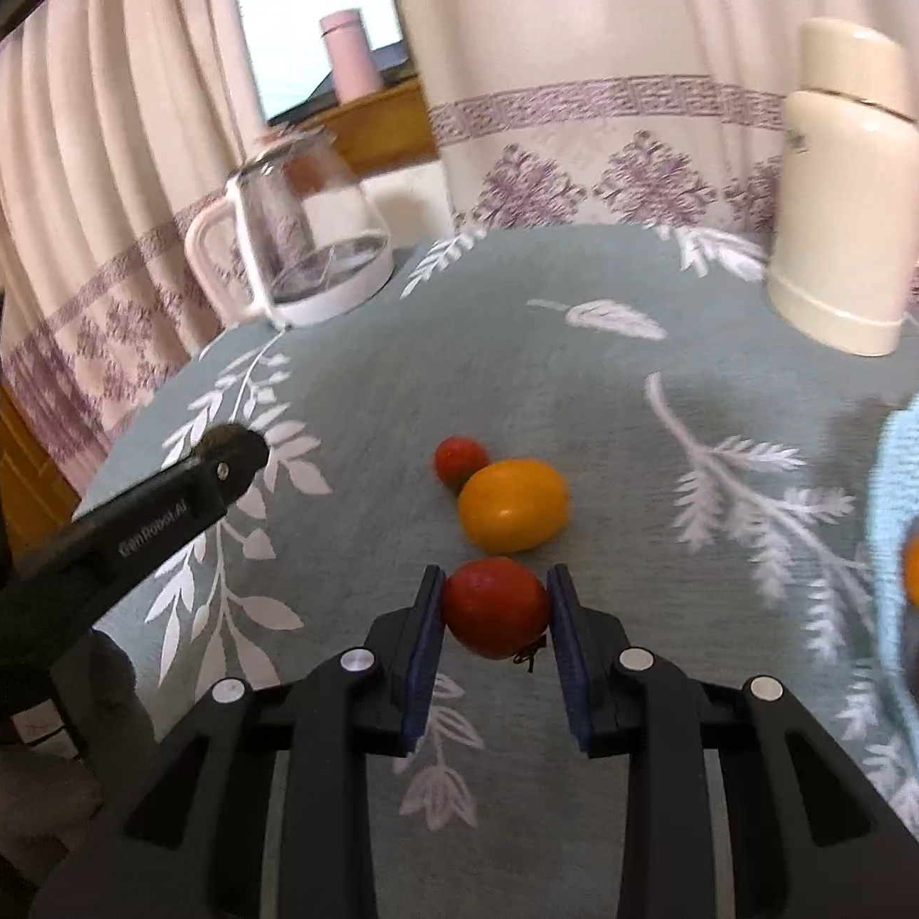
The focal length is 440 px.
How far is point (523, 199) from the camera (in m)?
0.460
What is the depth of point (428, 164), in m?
0.474
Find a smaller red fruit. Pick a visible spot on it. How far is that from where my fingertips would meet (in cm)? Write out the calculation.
Where the fingertips would meet: pixel (499, 585), depth ~ 12.9 cm
Smaller red fruit: pixel (460, 458), depth ~ 20.1 cm
Ahead = object depth - fingertip depth = 20.1 - 12.9 = 7.2 cm
Right of the fingertips ~ -1.8 cm
Down from the fingertips ~ -4.0 cm
Distance = sqrt(ahead**2 + right**2 + down**2) = sqrt(7.2**2 + (-1.8)**2 + (-4.0)**2) = 8.4 cm
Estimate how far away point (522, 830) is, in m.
0.106
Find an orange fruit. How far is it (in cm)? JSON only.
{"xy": [513, 504], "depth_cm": 16.9}
